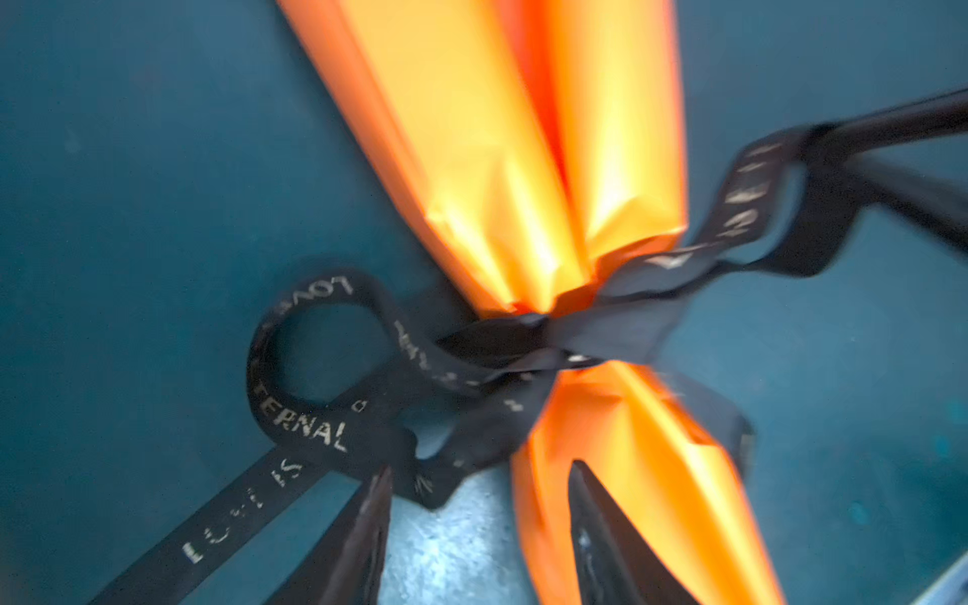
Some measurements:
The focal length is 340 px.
<question>State whether the black lettered ribbon located at (304, 424) appears left or right of the gripper. Reply in plain English.</question>
<answer>With respect to the fingers, the black lettered ribbon located at (304, 424) is located on the left.</answer>
<question>Depth reading at the black lettered ribbon located at (304, 424)? Reply in plain English.</question>
<answer>The camera's distance to the black lettered ribbon located at (304, 424) comes out to 15.2 cm.</answer>
